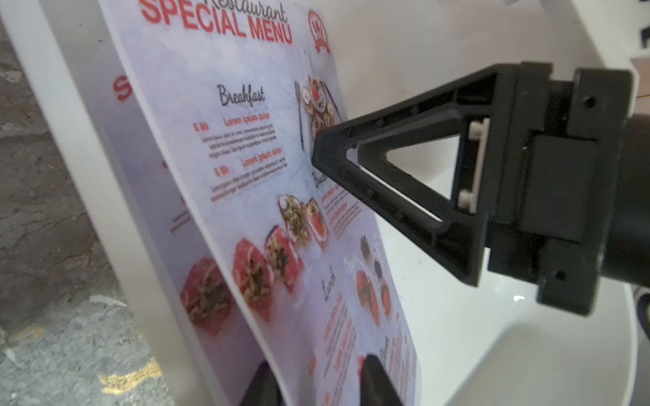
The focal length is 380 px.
Input: Point 397,382 vs point 93,330: is the first one farther from the camera?
A) No B) Yes
Output: B
Input: Length of the straight line joining point 292,61 and point 93,330?
A) 13 centimetres B) 7 centimetres C) 24 centimetres
Output: A
Input: By what amount is point 108,341 deeper than point 192,143?
A) 1 centimetre B) 5 centimetres C) 3 centimetres D) 2 centimetres
Output: B
Input: Estimate the camera's range to point 288,223.
A) 13 centimetres B) 6 centimetres C) 19 centimetres D) 9 centimetres
Output: A
